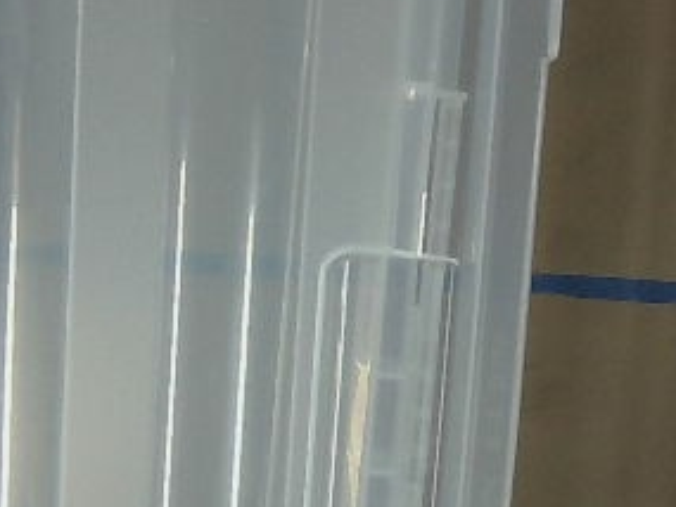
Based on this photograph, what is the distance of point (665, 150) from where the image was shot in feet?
1.51

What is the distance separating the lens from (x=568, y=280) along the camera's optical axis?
46.8cm

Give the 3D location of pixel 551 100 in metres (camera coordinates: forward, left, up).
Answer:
(0.459, -0.090, 0.065)

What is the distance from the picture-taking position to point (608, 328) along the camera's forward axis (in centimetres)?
47.0

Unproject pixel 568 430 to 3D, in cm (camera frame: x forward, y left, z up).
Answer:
(47.6, -10.1, -7.8)

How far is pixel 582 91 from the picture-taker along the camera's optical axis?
1.502ft

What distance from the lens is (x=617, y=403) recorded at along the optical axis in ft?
1.55

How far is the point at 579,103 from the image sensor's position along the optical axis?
0.46 meters

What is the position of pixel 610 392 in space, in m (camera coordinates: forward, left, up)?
(0.474, -0.119, -0.061)

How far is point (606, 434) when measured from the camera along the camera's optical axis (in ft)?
1.56

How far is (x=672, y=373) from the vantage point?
18.57 inches

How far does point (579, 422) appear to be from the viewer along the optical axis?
476 mm
